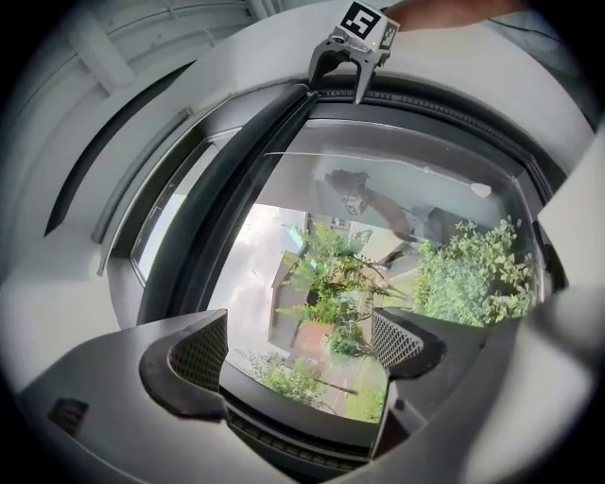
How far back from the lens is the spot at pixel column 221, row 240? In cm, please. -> 20.1 centimeters
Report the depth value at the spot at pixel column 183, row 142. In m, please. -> 0.500 meters
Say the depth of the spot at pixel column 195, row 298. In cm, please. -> 17.0 centimeters
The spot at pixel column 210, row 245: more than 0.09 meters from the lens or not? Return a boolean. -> true
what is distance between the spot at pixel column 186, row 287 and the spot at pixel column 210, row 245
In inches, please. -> 2.8 inches
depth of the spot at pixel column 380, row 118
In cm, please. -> 28.4 centimeters
